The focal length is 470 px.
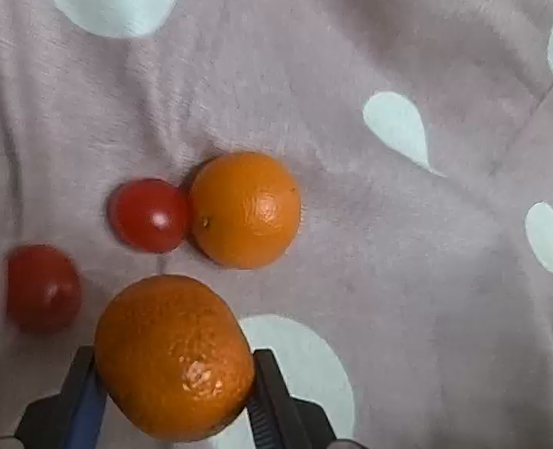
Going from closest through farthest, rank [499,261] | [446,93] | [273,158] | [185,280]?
[185,280] < [273,158] < [499,261] < [446,93]

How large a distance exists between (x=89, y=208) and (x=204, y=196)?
0.044 meters

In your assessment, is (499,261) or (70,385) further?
(499,261)

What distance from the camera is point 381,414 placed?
189 mm

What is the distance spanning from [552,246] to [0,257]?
0.417m

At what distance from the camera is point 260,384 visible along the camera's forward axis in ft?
0.345

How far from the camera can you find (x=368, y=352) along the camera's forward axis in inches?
8.02

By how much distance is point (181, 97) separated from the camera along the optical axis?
178mm

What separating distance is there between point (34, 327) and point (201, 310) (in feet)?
0.212

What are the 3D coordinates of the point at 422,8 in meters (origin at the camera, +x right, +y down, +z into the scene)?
(0.087, -0.120, 0.238)

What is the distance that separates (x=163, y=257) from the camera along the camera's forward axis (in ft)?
0.588

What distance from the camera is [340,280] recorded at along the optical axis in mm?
217

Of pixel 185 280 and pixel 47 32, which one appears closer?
pixel 185 280

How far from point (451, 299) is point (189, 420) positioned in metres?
0.182

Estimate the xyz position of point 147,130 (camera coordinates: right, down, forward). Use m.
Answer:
(-0.049, -0.037, 0.175)

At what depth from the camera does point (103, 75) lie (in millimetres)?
162

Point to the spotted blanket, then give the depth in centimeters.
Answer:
(103, 50), 15.8 centimeters

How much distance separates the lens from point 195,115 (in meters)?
0.182
